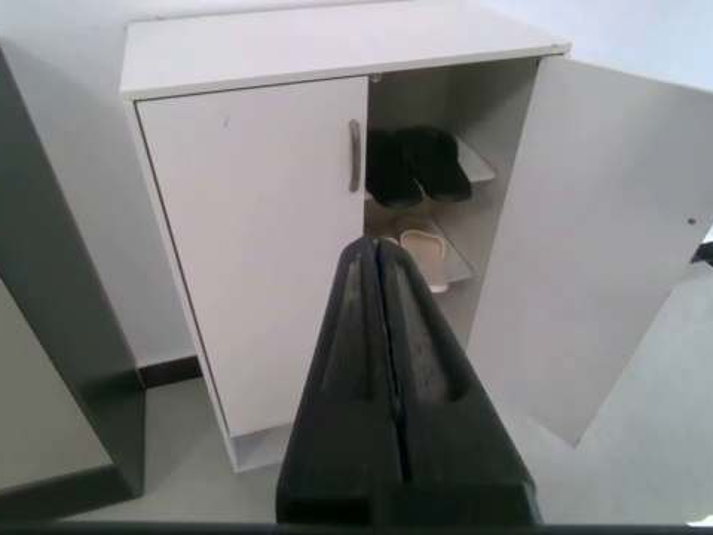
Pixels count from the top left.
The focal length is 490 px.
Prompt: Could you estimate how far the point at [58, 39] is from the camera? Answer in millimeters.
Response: 619

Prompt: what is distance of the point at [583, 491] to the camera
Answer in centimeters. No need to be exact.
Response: 92

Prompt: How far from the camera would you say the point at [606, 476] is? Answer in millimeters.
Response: 948

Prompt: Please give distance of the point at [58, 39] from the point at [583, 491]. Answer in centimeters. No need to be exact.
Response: 113

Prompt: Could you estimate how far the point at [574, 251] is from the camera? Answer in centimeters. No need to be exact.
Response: 66

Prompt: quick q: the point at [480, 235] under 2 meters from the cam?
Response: yes

